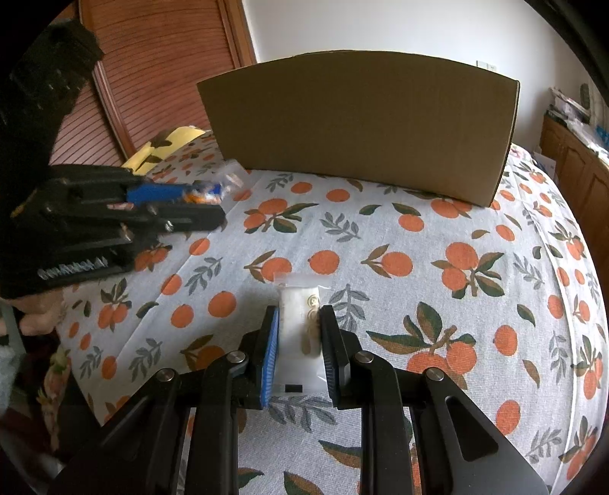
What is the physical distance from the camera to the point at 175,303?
15.1cm

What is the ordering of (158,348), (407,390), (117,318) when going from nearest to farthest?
(407,390) < (158,348) < (117,318)

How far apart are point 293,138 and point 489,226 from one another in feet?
0.65

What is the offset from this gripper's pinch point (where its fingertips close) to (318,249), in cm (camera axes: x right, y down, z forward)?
(1.3, -3.8, 3.5)

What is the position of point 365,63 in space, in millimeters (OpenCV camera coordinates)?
(49, -137, 124)

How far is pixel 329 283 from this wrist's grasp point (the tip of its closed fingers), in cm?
2.9

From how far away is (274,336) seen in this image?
9.7 centimetres

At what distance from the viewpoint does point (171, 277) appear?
170mm

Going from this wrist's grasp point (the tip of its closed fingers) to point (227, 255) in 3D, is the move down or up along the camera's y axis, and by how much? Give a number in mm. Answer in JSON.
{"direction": "up", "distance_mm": 34}

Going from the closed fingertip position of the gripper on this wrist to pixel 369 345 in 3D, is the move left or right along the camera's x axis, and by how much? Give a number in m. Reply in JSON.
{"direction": "right", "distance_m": 0.036}

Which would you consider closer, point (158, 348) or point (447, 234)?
point (158, 348)

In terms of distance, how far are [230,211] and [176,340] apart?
129 millimetres

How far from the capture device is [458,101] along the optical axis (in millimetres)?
113

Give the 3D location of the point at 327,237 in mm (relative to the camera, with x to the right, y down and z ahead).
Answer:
(21, -10, 171)

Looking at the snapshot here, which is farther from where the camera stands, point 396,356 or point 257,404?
point 396,356

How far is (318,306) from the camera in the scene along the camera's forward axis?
0.12 meters

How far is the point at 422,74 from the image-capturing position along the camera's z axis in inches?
4.38

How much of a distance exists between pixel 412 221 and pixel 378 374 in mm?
135

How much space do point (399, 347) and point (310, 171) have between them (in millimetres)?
186

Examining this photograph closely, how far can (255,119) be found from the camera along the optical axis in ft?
0.68

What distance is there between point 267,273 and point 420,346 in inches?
4.20

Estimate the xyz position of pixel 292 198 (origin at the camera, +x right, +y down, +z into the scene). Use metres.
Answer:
(-0.005, -0.049, 0.211)

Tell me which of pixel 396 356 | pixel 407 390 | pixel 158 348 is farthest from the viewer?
pixel 158 348

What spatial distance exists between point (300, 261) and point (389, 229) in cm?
7.1

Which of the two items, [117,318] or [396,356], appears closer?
[396,356]

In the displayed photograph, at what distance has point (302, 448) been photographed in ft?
0.27

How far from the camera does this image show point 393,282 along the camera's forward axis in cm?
13.6
